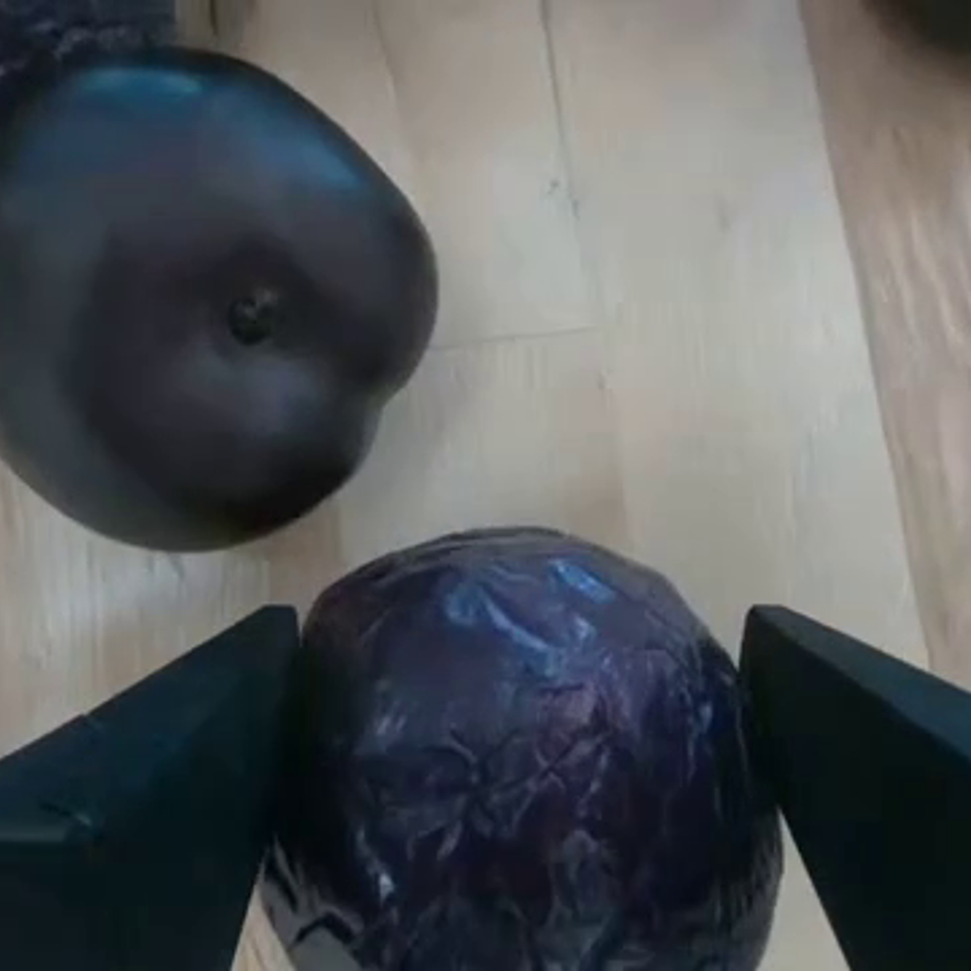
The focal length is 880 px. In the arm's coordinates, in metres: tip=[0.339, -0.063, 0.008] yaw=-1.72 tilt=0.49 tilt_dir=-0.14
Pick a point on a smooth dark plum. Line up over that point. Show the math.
Smooth dark plum: pixel (184, 292)
Spot straight below the gripper: (536, 645)
Gap right in the image ≈ -0.037 m
Gap up in the image ≈ 0.036 m
Image right, in the arm's axes = (cos(yaw), sin(yaw)) = (cos(-1.72), sin(-1.72)) = (-0.149, -0.989)
Image up, in the arm's axes = (-sin(yaw), cos(yaw)) = (0.989, -0.149)
Move = gap right × image right + gap up × image up = -0.037 × (-0.149, -0.989) + 0.036 × (0.989, -0.149) = (0.041, 0.031) m
Goal = tip + move = (0.339, -0.063) + (0.041, 0.031) = (0.380, -0.032) m
Distance to move = √(0.041² + 0.031²) = 0.051 m
Lined up before moving (within 0.02 m)? 0.051 ≥ 0.02, so no
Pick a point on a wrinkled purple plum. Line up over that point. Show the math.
Wrinkled purple plum: pixel (527, 743)
Spot straight below the gripper: (536, 645)
Gap right in the image ≈ -0.003 m
Gap up in the image ≈ -0.008 m
Image right, in the arm's axes = (cos(yaw), sin(yaw)) = (cos(-1.72), sin(-1.72)) = (-0.149, -0.989)
Image up, in the arm's axes = (-sin(yaw), cos(yaw)) = (0.989, -0.149)
Move = gap right × image right + gap up × image up = -0.003 × (-0.149, -0.989) + (-0.008) × (0.989, -0.149) = (-0.007, 0.004) m
Goal = tip + move = (0.339, -0.063) + (-0.007, 0.004) = (0.332, -0.059) m
Distance to move = √((-0.007)² + 0.004²) = 0.008 m
Lined up before moving (within 0.02 m)? 0.008 < 0.02, so yes
